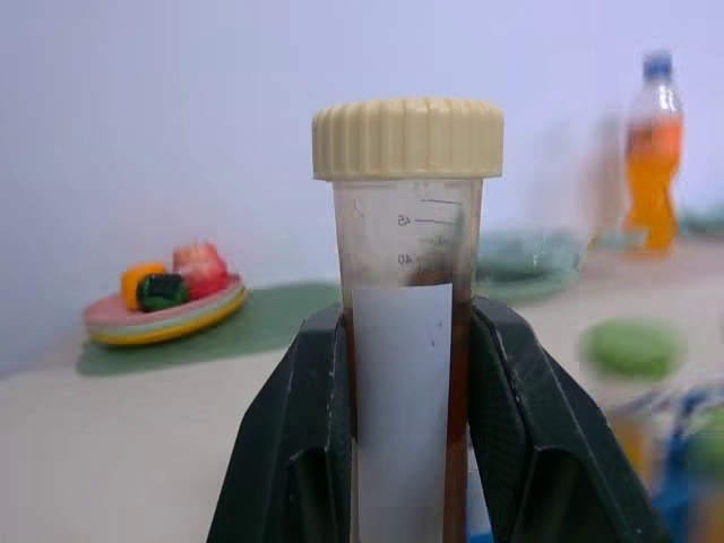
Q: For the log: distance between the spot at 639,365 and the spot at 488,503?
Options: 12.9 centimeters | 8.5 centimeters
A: 12.9 centimeters
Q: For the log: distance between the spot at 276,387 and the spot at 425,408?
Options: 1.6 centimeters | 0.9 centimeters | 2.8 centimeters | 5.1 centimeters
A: 2.8 centimeters
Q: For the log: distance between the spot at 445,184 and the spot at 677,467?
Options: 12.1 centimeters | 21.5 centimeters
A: 21.5 centimeters
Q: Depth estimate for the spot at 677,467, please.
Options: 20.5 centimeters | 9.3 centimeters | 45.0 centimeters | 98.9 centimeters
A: 20.5 centimeters
